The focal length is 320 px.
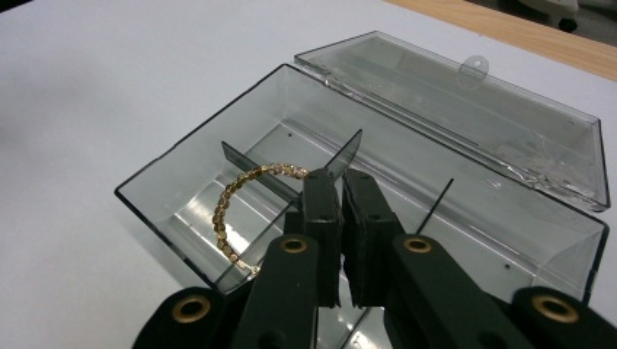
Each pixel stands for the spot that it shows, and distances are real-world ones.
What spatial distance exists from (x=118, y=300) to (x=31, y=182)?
11.0 centimetres

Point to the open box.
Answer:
[408, 167]

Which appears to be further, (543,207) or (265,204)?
(265,204)

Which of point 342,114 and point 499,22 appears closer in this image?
point 342,114

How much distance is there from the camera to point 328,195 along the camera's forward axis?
0.089 metres

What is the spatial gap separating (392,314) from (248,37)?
0.930 ft

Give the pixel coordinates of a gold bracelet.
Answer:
[235,208]

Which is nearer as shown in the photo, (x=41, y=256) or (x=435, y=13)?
(x=41, y=256)

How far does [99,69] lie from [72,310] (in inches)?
8.06

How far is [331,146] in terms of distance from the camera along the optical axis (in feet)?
0.699

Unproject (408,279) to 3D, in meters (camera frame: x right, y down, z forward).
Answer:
(0.020, 0.020, 0.062)

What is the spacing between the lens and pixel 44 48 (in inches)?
11.41

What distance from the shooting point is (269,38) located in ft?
0.954

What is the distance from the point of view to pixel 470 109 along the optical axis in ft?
0.754

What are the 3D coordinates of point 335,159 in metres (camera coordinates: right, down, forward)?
(0.016, -0.009, 0.179)

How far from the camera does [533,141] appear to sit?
0.659 feet

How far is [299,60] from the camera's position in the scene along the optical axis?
0.654 feet

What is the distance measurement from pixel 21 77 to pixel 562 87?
44.3 cm

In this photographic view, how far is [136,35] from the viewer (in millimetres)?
300
